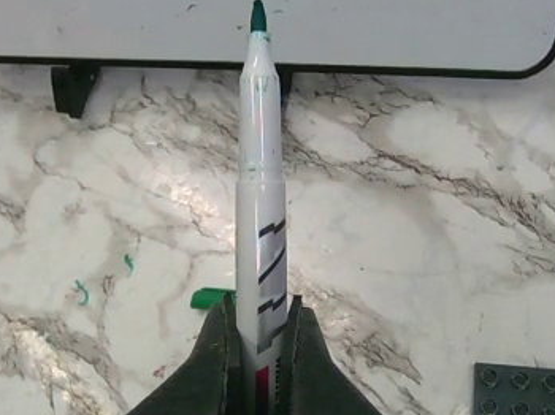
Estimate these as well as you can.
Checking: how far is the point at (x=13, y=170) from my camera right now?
About 450 millimetres
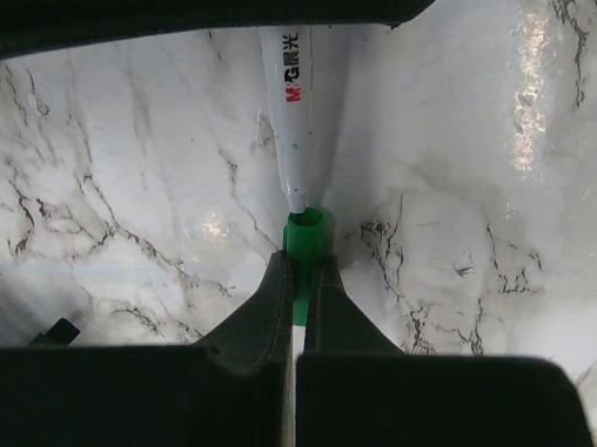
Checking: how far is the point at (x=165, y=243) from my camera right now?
About 161 millimetres
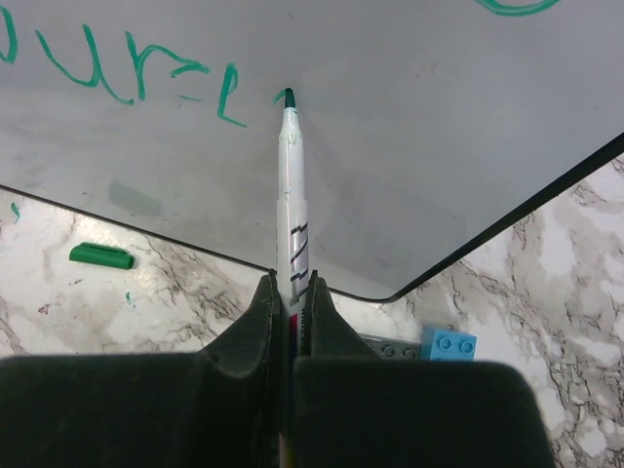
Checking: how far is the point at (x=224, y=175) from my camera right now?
About 185 millimetres
